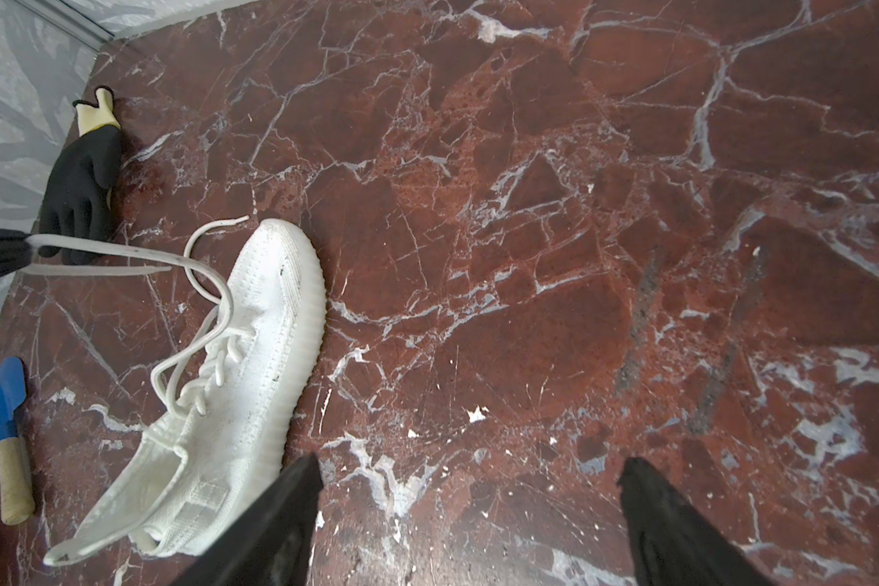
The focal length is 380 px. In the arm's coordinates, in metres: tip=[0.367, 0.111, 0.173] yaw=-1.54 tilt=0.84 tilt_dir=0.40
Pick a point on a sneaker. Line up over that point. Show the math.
Sneaker: at (204, 463)
Going straight down, the gripper lands at: (559, 418)
Offset right in the image ≈ -0.233 m
Offset up in the image ≈ -0.028 m
Image right, in the arm's axes = (cos(yaw), sin(yaw)) = (cos(-1.54), sin(-1.54)) = (0.031, -1.000)
Image up, in the arm's axes = (-sin(yaw), cos(yaw)) = (1.000, 0.031)
Move = offset right * image right + offset up * image up = -0.233 * (0.031, -1.000) + (-0.028) * (1.000, 0.031) = (-0.035, 0.232) m
Goal = tip + move = (0.367, 0.111) + (-0.035, 0.232) = (0.332, 0.343) m
Length of the move = sqrt((-0.035)^2 + 0.232^2) = 0.235 m
Lined up already (within 0.02 m)? 0.235 >= 0.02, so no
